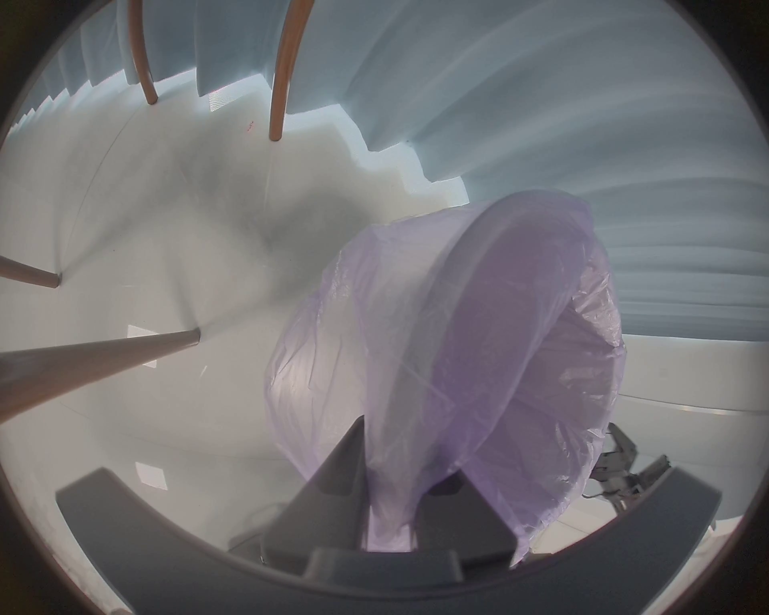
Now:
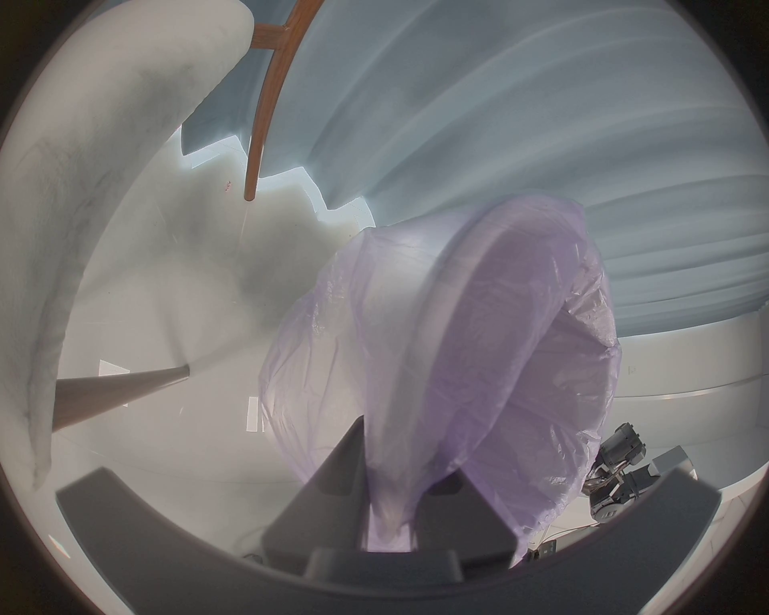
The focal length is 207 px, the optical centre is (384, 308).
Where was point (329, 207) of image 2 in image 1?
[371, 148]
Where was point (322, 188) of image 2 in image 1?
[362, 127]
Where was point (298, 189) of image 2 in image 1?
[333, 129]
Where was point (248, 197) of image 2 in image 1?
[273, 137]
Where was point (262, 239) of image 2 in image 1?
[289, 183]
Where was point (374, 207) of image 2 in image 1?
[421, 152]
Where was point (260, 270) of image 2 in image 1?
[286, 219]
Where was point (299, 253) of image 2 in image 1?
[333, 201]
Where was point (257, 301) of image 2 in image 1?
[281, 255]
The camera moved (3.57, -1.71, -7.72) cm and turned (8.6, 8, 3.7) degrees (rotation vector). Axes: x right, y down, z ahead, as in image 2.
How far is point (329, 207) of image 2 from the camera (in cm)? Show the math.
In image 1: (371, 148)
Lens distortion: too large to triangulate
Depth ≈ 50.6 cm
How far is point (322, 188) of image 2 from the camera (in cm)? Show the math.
In image 1: (362, 127)
Lens distortion: too large to triangulate
Depth ≈ 47.3 cm
